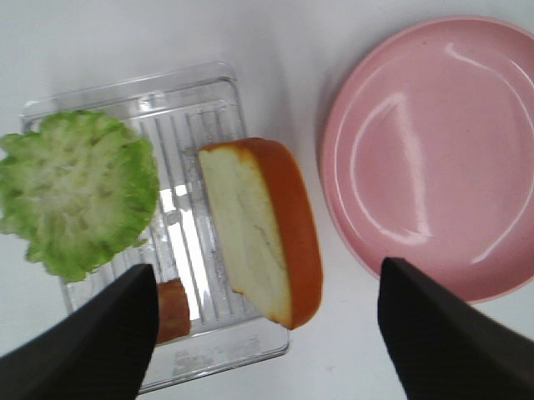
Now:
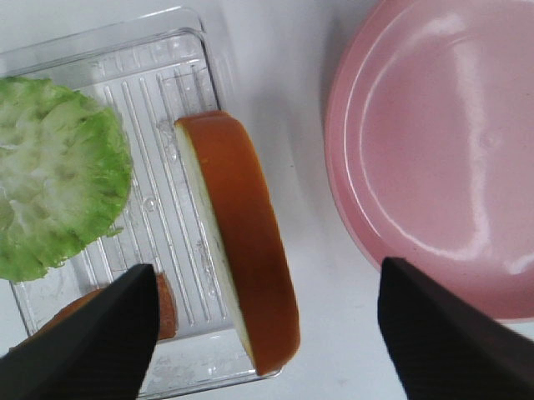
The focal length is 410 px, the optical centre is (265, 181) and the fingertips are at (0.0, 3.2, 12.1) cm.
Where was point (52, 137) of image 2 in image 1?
[98, 161]
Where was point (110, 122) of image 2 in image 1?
[144, 149]
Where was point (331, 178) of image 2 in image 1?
[326, 193]
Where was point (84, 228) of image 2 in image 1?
[115, 239]
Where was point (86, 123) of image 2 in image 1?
[126, 150]
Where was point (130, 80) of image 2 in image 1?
[161, 116]
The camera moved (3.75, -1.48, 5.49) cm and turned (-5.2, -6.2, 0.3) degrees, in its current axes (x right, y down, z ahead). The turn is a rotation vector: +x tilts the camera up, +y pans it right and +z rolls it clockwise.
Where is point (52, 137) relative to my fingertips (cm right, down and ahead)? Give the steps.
Same point in image 1: (98, 161)
Lens distortion: small
Corrected for the turn = (98, 161) rotated by (5.2, 6.2, -0.3) degrees = (146, 126)
Disparity in x = 146 − 52 = 94 px
Pixels from centre = 146 − 265 = -119 px
Depth = (focal length × move right − pixels from centre × move ahead) / disparity = (410 × 3.75 − (-119) × 5.49) / 94 = (1537.5 − (-653.31)) / 94 = 2190.81 / 94 = 23.3 cm
Right of the camera ≈ -11.9 cm
Down from the camera ≈ -2.5 cm
From the fingertips = (right, down, depth) − fingertips = (-11.9, -2.5, 23.3) − (0.0, 3.2, 12.1) = (-11.9, -5.7, 11.2) cm
If I closed now, would that point be between the fingertips? no
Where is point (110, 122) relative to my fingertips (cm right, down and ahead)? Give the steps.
Same point in image 1: (144, 149)
Lens distortion: small
Corrected for the turn = (144, 149) rotated by (5.2, 6.2, -0.3) degrees = (190, 113)
Disparity in x = 190 − 110 = 80 px
Pixels from centre = 190 − 265 = -75 px
Depth = (focal length × move right − pixels from centre × move ahead) / disparity = (410 × 3.75 − (-75) × 5.49) / 80 = (1537.5 − (-411.75)) / 80 = 1949.25 / 80 = 24.4 cm
Right of the camera = (x − centre x) × depth / focal length = (110 − 265) × 24.4 / 410 = -9.2 cm
Down from the camera = (y − centre y) × depth / focal length = (122 − 181) × 24.4 / 410 = -3.5 cm
From the fingertips = (right, down, depth) − fingertips = (-9.2, -3.5, 24.4) − (0.0, 3.2, 12.1) = (-9.2, -6.7, 12.3) cm
If I closed now, would that point be between the fingertips? no
